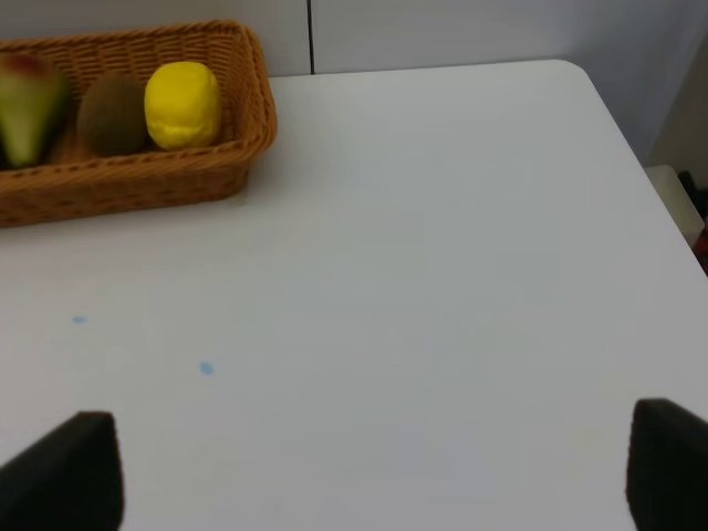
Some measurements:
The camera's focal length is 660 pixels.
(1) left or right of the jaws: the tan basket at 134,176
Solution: left
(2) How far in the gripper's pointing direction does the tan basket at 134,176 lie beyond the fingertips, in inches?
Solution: 14.6
